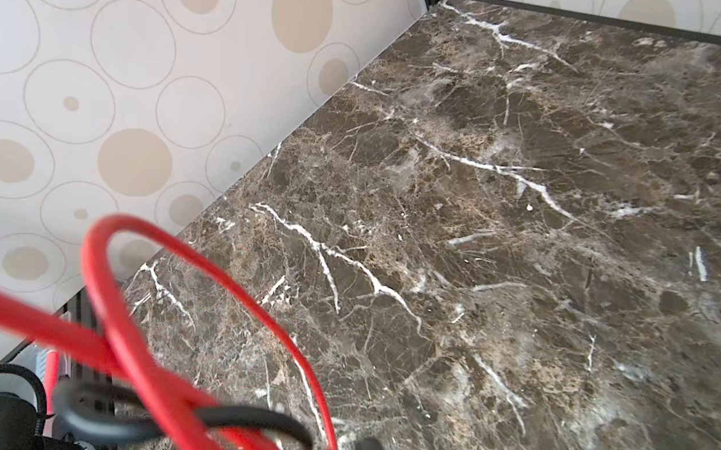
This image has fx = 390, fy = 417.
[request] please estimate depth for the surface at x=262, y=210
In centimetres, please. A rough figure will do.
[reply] 53
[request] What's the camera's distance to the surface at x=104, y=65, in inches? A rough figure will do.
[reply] 19
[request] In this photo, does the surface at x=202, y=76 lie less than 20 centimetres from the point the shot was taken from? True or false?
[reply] False
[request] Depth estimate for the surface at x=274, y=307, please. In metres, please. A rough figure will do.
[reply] 0.43
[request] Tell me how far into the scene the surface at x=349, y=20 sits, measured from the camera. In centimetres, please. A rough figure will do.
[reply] 65
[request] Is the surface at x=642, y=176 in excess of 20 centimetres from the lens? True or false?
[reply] True
